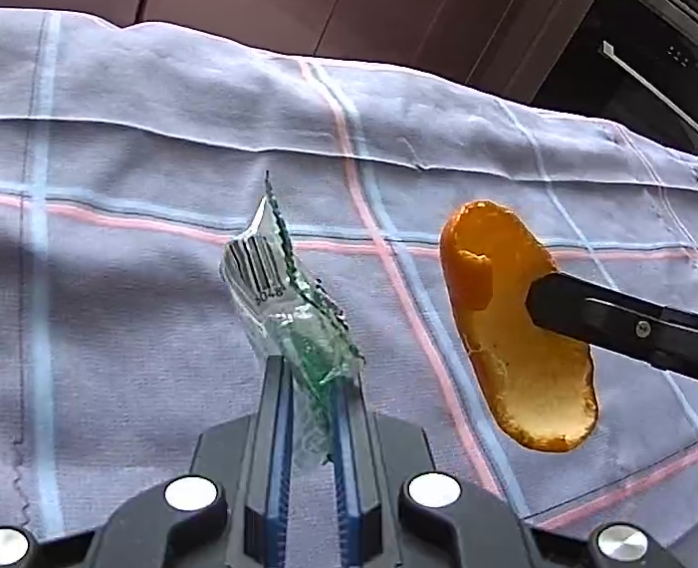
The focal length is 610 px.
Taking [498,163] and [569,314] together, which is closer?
[569,314]

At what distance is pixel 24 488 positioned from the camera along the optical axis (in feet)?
0.51

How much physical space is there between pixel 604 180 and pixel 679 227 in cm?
9.4

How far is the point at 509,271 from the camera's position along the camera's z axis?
18.7cm

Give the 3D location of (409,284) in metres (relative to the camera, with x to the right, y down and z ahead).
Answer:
(0.029, 0.000, 0.294)

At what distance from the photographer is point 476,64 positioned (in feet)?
4.68

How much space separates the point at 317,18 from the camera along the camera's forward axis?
2.703ft

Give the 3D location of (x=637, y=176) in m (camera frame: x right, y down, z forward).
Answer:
(0.259, -0.089, 0.498)

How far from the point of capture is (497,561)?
68mm

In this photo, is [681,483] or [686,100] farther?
[686,100]

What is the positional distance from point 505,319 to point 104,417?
131 mm

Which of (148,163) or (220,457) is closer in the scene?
(220,457)

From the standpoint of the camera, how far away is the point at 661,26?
141.4cm

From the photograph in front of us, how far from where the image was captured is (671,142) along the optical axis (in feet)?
5.02

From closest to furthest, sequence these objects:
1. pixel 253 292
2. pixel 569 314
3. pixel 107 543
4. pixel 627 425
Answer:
1. pixel 107 543
2. pixel 253 292
3. pixel 569 314
4. pixel 627 425

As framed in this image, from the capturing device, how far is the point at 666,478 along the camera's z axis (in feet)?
0.92

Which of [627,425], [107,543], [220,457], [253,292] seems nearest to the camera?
[107,543]

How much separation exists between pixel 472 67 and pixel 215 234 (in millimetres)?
1314

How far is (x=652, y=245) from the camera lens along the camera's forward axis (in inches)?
17.38

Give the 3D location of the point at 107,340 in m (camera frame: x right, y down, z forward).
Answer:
(-0.084, 0.021, 0.202)

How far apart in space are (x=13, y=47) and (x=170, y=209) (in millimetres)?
126

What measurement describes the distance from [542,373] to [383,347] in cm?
8.6

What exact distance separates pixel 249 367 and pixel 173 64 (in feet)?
0.58
